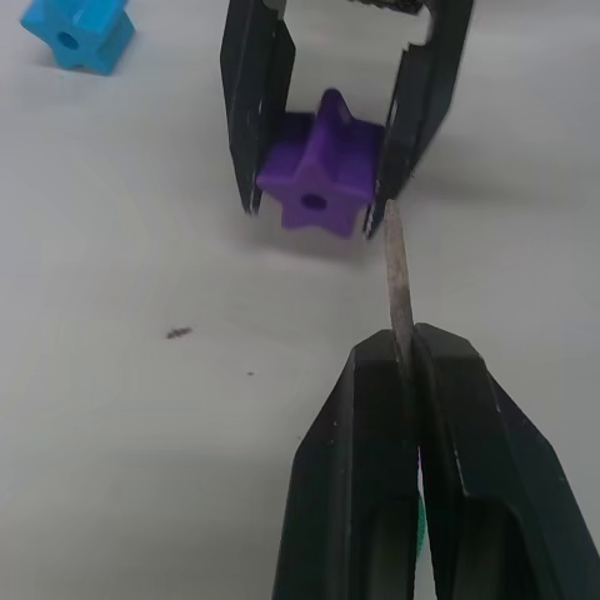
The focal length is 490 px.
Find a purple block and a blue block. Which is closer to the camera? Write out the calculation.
Purple block: pixel (320, 165), depth ≈ 12.9 cm
Blue block: pixel (88, 34), depth ≈ 17.6 cm
Comparison: 12.9 < 17.6
Closer to the camera: purple block
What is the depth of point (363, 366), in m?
0.078
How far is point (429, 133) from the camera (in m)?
0.131
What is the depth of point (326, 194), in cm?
13.3
